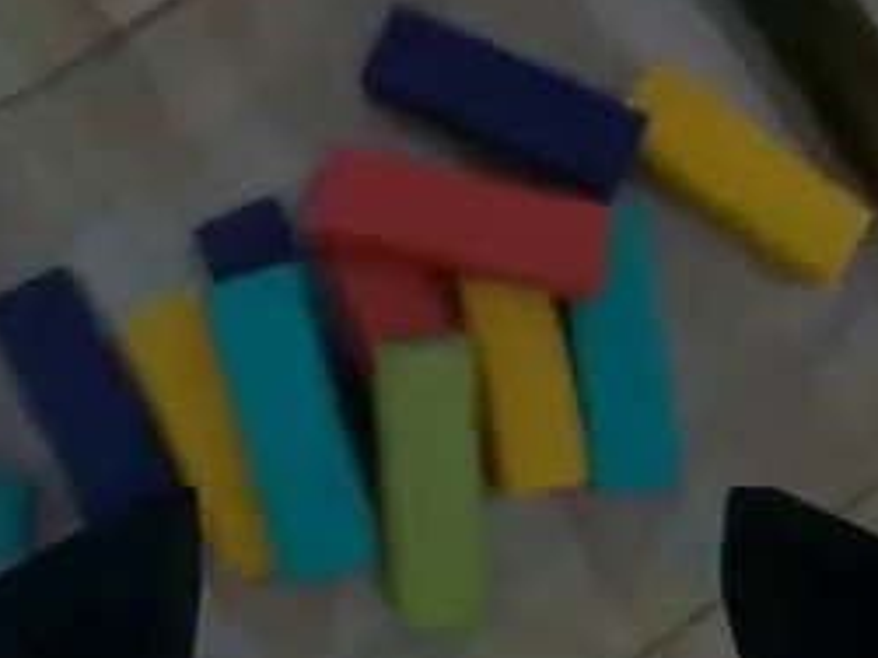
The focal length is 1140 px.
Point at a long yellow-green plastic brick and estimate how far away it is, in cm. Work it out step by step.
Pixel: (722, 162)
Edges: (633, 93), (849, 259)
Span in pixels = √((849 - 633)² + (259 - 93)²) = 272 px
Real span ≈ 7.4 cm
Depth = focal length × real span / span in pixels = 1140 × 7.4 / 272 = 31.0 cm
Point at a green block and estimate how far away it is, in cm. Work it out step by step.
Pixel: (428, 372)
Edges: (423, 346), (441, 629)
Span in pixels = √((441 - 423)² + (629 - 346)²) = 284 px
Real span ≈ 7.2 cm
Depth = focal length × real span / span in pixels = 1140 × 7.2 / 284 = 28.9 cm
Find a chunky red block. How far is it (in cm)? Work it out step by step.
Pixel: (473, 225)
Edges: (308, 189), (606, 253)
Span in pixels = √((606 - 308)² + (253 - 189)²) = 305 px
Real span ≈ 7.7 cm
Depth = focal length × real span / span in pixels = 1140 × 7.7 / 305 = 28.8 cm
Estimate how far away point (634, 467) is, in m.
0.300
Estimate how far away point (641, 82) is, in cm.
30.7
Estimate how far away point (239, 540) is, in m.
0.292
